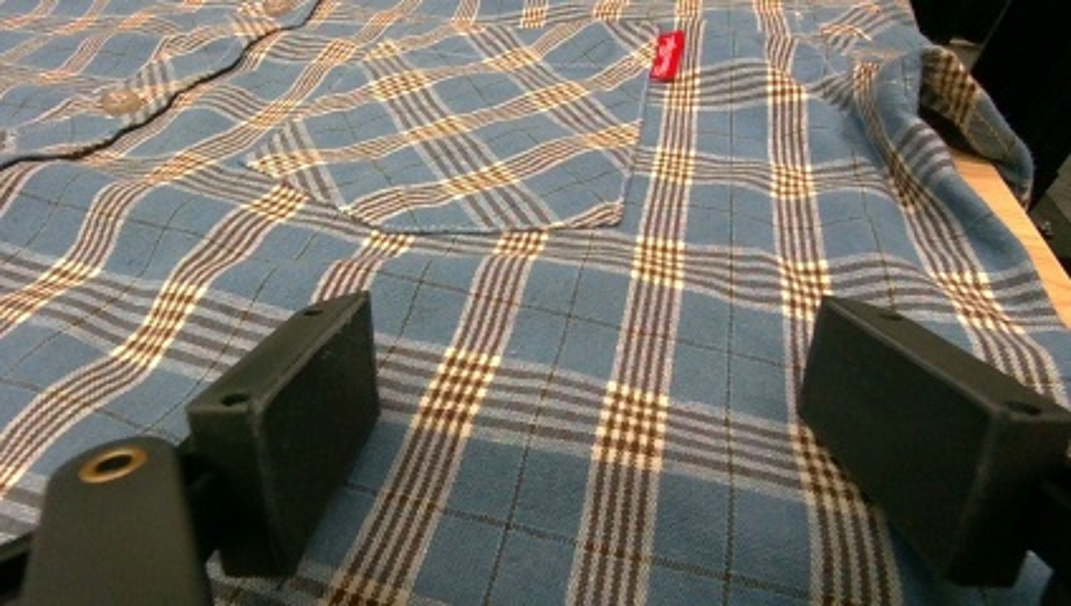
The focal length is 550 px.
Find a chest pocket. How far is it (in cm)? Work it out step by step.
Pixel: (471, 135)
Edges: (284, 127), (637, 127)
Apparent size = 637 − 284 = 353 px
Physical size ≈ 11.1 cm
Depth = focal length × physical size ÷ apparent size = 550 × 11.1 ÷ 353 = 17.3 cm
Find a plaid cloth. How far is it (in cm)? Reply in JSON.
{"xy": [597, 223], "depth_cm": 13.8}
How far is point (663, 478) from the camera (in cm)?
8.8
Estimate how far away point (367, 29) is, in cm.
23.0
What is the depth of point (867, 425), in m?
0.075
